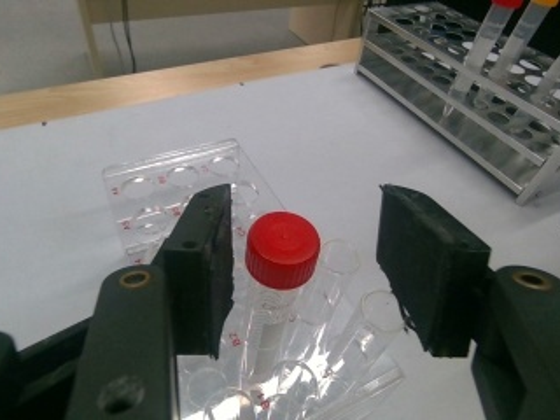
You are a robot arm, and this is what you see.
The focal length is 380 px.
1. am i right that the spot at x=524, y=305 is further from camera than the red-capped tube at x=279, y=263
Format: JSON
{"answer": false}
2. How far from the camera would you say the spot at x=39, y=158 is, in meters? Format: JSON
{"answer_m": 0.303}
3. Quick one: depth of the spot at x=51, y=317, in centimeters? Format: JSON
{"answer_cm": 21.2}
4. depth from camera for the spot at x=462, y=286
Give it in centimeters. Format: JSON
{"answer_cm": 7.4}
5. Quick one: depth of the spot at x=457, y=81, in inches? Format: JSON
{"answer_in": 13.7}
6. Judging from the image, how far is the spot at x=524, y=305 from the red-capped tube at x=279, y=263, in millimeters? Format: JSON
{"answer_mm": 56}
